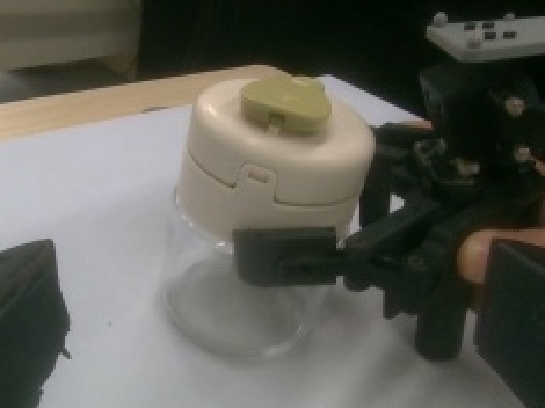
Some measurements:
Input: Wider than 3 cm? I mean the cream plastic lid. (yes/no)
Output: Yes.
